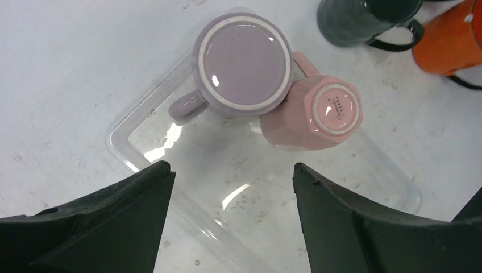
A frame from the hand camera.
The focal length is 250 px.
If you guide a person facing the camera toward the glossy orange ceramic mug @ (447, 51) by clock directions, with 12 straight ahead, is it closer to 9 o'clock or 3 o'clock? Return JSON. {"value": "9 o'clock"}
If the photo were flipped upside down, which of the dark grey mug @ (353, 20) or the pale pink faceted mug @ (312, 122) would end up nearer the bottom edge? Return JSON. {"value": "the dark grey mug"}
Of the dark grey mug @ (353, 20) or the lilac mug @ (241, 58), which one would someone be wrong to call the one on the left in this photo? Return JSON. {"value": "the dark grey mug"}
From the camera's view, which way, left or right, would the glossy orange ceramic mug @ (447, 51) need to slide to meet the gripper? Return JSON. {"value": "left"}
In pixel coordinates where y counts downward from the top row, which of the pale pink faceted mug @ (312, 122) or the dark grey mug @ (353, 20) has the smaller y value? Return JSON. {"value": "the dark grey mug"}
